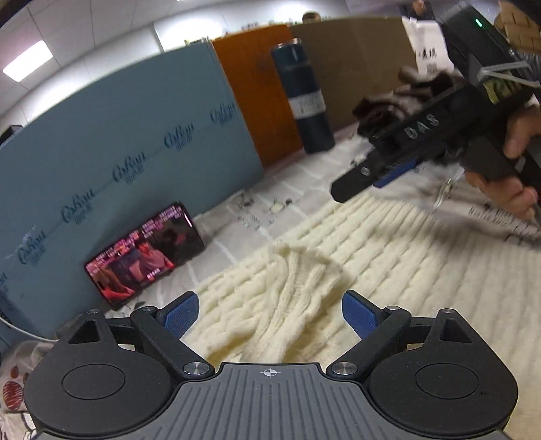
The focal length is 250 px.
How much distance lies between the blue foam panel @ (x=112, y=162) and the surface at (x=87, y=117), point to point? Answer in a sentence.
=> It comes to 7.3 cm.
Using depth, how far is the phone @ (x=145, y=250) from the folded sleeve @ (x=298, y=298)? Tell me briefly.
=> Best guess: 21.3 cm.
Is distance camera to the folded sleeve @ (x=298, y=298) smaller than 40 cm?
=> Yes
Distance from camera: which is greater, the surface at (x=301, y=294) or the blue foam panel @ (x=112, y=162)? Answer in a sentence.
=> I think the blue foam panel @ (x=112, y=162).
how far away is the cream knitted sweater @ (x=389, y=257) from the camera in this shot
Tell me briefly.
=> Approximately 17.8 cm.
